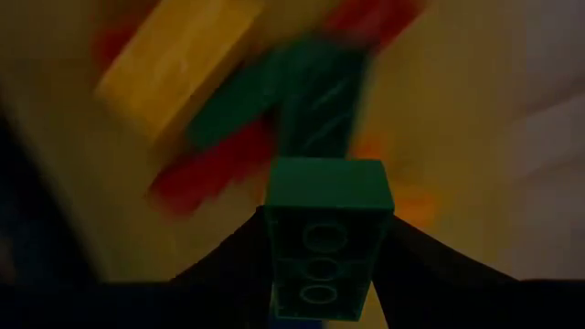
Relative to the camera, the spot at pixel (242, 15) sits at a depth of 11.6 cm.
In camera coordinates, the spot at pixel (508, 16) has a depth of 18.9 cm.
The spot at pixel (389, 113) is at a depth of 19.4 cm.
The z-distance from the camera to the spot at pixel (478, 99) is 20.4 cm.
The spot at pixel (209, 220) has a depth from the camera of 17.5 cm.
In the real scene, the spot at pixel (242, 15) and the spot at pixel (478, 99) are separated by 17.3 cm, point to point.
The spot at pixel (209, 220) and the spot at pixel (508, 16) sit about 22.9 cm from each other.
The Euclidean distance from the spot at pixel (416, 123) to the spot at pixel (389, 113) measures 2.2 cm.
